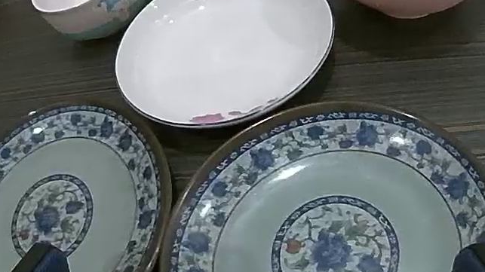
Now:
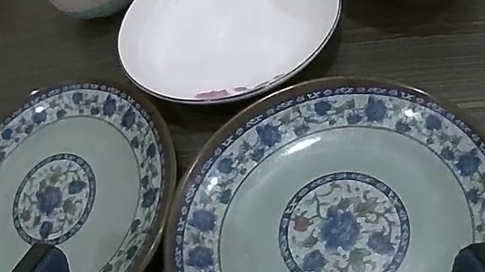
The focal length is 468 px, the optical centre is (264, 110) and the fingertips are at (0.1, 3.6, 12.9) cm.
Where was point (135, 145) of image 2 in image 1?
[132, 168]
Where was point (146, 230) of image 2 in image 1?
[142, 251]
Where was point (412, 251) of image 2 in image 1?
out of view
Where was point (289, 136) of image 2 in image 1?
[282, 160]
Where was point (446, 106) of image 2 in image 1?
[436, 131]
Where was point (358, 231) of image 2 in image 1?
[349, 254]
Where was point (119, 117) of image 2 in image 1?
[116, 139]
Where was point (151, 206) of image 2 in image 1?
[147, 228]
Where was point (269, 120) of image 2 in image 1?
[263, 144]
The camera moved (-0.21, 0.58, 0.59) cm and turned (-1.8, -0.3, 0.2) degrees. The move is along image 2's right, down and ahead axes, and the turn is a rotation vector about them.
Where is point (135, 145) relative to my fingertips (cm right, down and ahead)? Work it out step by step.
In image 1: (132, 168)
Lens distortion: small
Corrected for the turn = (132, 168) rotated by (1.8, 0.3, -0.2) degrees = (135, 154)
Disparity in y = 154 - 145 = 9 px, too small to triangulate
Depth ≈ 30.8 cm
Right of the camera ≈ -8.7 cm
Down from the camera ≈ 2.4 cm
Offset = (right, down, depth) - fingertips = (-8.7, 2.4, 30.8) - (0.1, 3.6, 12.9) = (-8.8, -1.2, 17.9) cm
Between the fingers? no
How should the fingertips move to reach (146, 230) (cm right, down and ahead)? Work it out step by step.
In image 1: (142, 251)
Lens distortion: too large to triangulate
Depth ≈ 26.4 cm
Right of the camera ≈ -6.9 cm
Down from the camera ≈ 7.1 cm
Offset = (right, down, depth) - fingertips = (-6.9, 7.1, 26.4) - (0.1, 3.6, 12.9) = (-7.0, 3.5, 13.5) cm
Between the fingers? no
